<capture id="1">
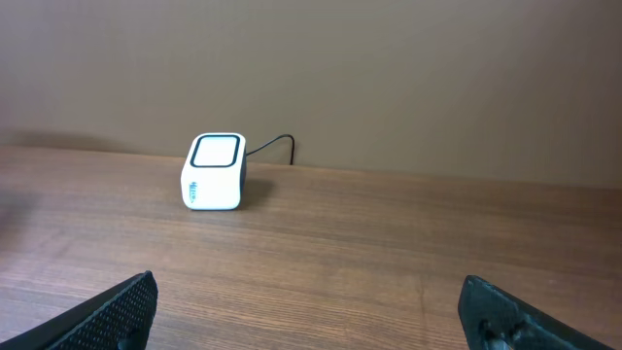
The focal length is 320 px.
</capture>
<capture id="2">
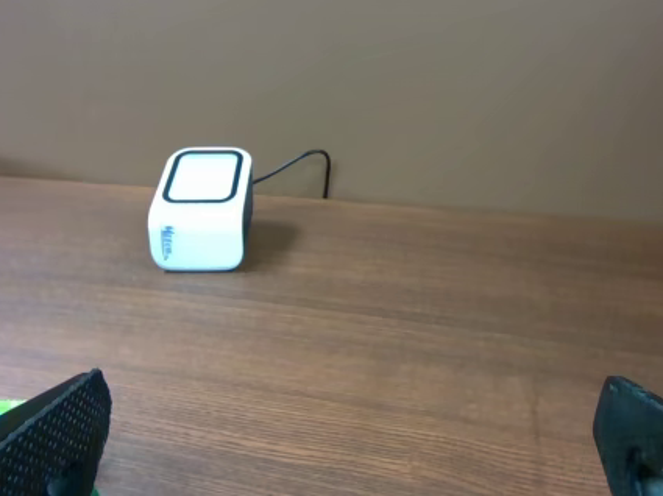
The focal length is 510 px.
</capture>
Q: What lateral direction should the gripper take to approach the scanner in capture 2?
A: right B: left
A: B: left
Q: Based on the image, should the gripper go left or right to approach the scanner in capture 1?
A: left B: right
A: A: left
